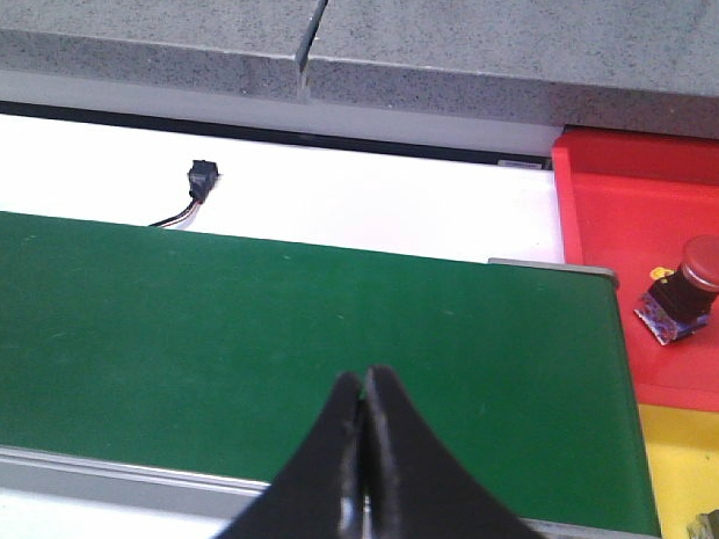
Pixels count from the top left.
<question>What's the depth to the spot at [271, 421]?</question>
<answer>about 11.4 inches</answer>
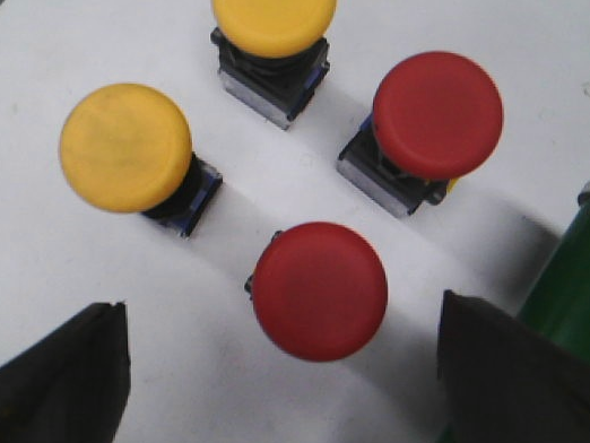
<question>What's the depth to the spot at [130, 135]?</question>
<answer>about 6.3 inches</answer>
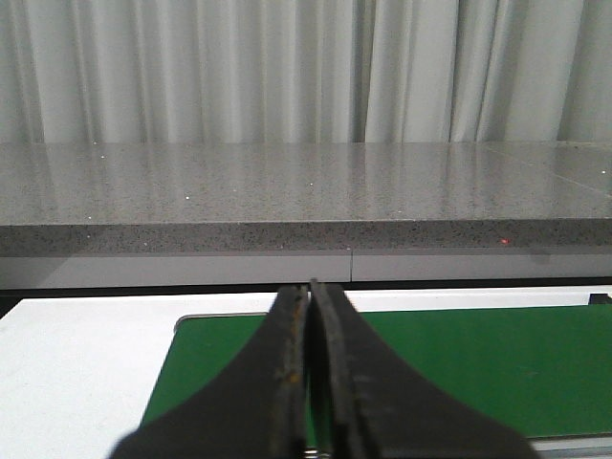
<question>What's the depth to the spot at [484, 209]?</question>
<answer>about 24.5 inches</answer>
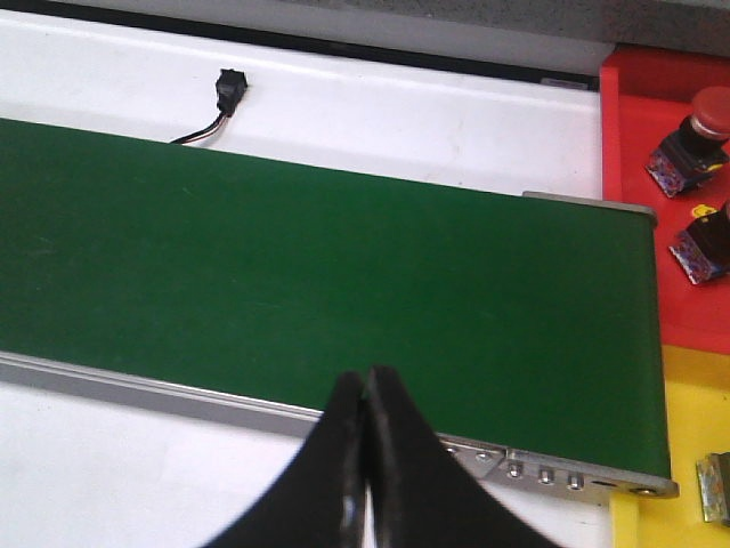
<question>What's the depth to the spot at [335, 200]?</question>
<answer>about 13.2 inches</answer>
